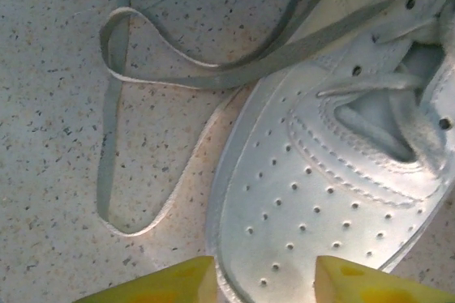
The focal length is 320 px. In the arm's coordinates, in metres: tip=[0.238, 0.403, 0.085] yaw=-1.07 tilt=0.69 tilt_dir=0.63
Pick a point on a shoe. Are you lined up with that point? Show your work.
Shoe: pixel (352, 142)
Going straight down, the gripper lands at: (270, 265)
Offset right in the picture ≈ 0.028 m
Offset up in the picture ≈ 0.038 m
Picture right, in the arm's axes = (cos(yaw), sin(yaw)) = (cos(-1.07), sin(-1.07)) = (0.480, -0.877)
Picture up, in the arm's axes = (-sin(yaw), cos(yaw)) = (0.877, 0.480)
Move = offset right × picture right + offset up × picture up = 0.028 × (0.480, -0.877) + 0.038 × (0.877, 0.480) = (0.047, -0.006) m
Target = tip + move = (0.238, 0.403) + (0.047, -0.006) = (0.285, 0.397) m
Distance to move = √(0.047² + (-0.006)²) = 0.047 m
Lined up (within 0.02 m)? 0.047 ≥ 0.02, so no
